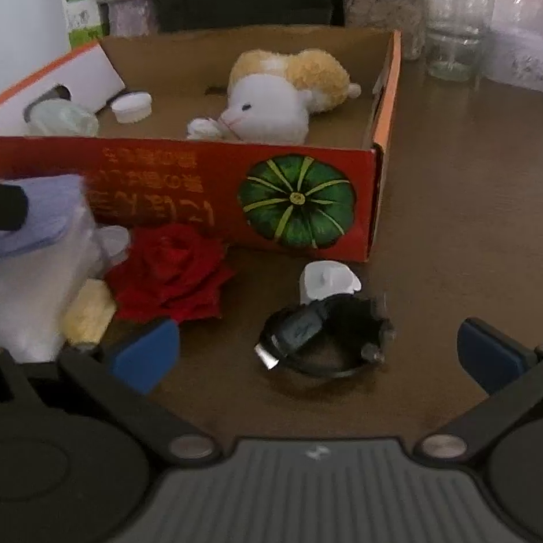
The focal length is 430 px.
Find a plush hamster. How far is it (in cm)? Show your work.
Position in the image: (313, 71)
Opposite edges: (235, 63), (360, 90)
Apparent size = sqrt((360 - 235)**2 + (90 - 63)**2) = 128 px
Real size ~ 10.8 cm
Depth = focal length * real size / apparent size = 430 * 10.8 / 128 = 36.3 cm
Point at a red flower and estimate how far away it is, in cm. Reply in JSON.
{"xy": [172, 274], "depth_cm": 18.7}
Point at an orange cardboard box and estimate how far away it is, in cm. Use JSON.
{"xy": [310, 199], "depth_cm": 20.9}
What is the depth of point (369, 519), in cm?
4.2
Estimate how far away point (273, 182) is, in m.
0.206
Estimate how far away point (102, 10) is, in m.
0.595
